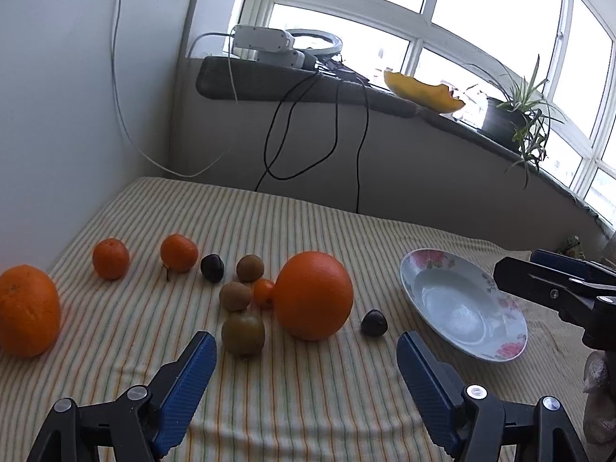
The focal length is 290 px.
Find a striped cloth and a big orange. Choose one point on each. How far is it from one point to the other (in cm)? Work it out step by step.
Striped cloth: pixel (308, 447), depth: about 15.4 cm
Big orange: pixel (313, 290), depth: about 20.6 cm
Offset in the image plane: about 9.8 cm
Depth offset = 20.6 - 15.4 = 5.2 cm
Distance = sqrt(offset in the image plane^2 + depth offset^2) = sqrt(9.8^2 + 5.2^2) = 11.1 cm
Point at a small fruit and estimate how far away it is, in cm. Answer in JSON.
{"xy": [110, 257], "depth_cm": 21.2}
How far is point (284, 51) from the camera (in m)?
0.428
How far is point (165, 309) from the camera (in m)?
0.215
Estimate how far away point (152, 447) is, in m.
0.055
